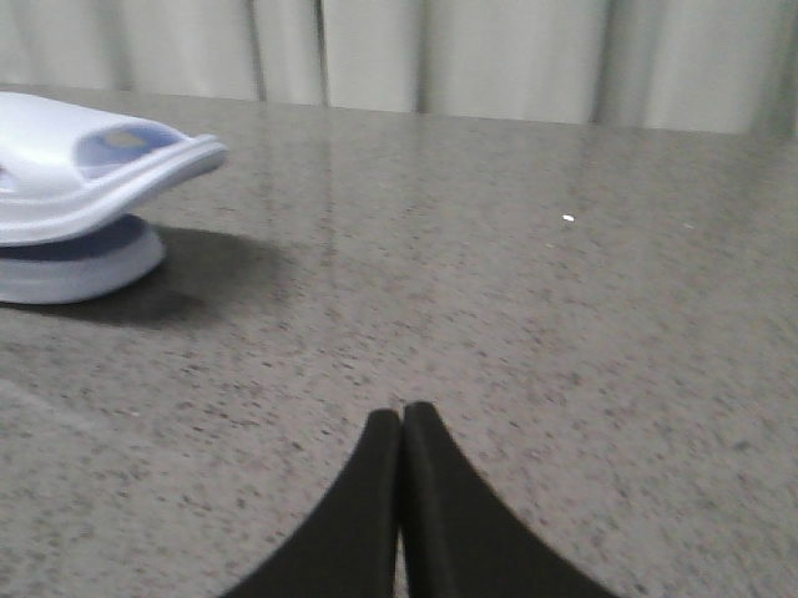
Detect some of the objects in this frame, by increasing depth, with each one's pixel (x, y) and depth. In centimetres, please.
- white plastic device: [67, 171], 25.7 cm
- white curtain: [711, 65], 51.9 cm

